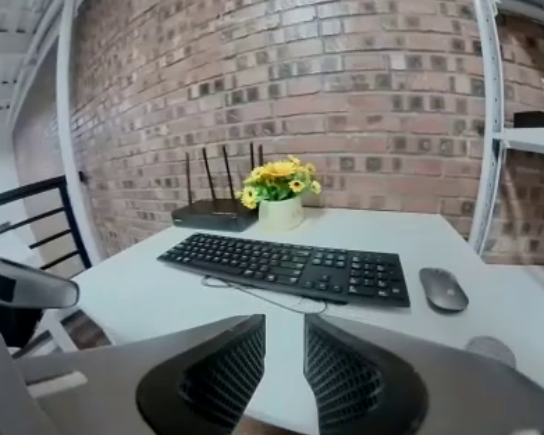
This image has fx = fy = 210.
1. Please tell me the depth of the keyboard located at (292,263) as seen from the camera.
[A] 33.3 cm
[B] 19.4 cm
[A] 33.3 cm
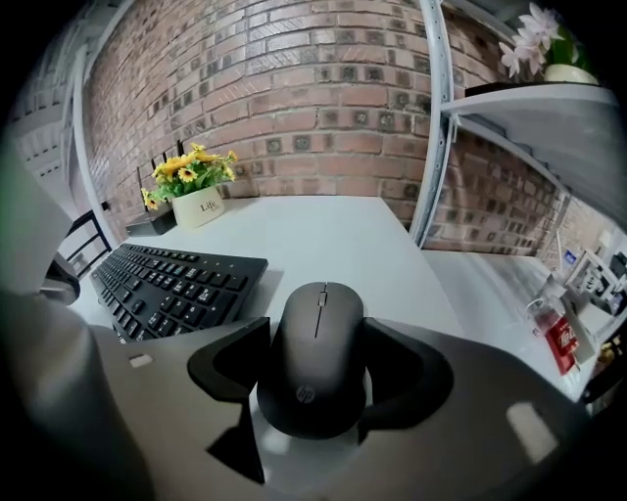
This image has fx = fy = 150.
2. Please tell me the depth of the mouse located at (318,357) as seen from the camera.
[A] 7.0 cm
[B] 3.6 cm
[A] 7.0 cm
